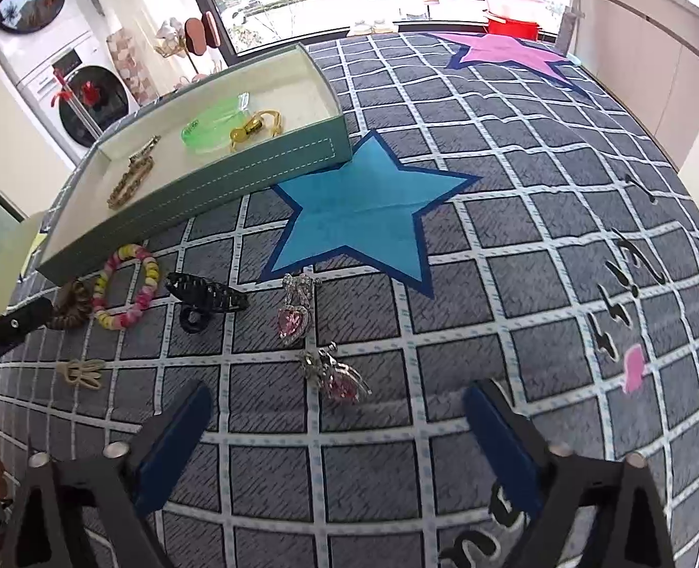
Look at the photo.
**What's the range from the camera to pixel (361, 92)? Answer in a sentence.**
I'd estimate 9.9 inches.

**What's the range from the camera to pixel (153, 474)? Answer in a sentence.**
I'd estimate 2.2 inches.

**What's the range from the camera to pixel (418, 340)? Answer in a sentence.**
I'd estimate 5.2 inches.

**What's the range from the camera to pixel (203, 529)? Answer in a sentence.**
I'd estimate 4.0 inches.

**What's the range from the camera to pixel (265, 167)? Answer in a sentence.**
I'd estimate 7.3 inches.

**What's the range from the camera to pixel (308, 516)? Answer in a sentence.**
I'd estimate 4.0 inches.

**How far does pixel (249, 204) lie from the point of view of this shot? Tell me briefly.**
7.7 inches, roughly.

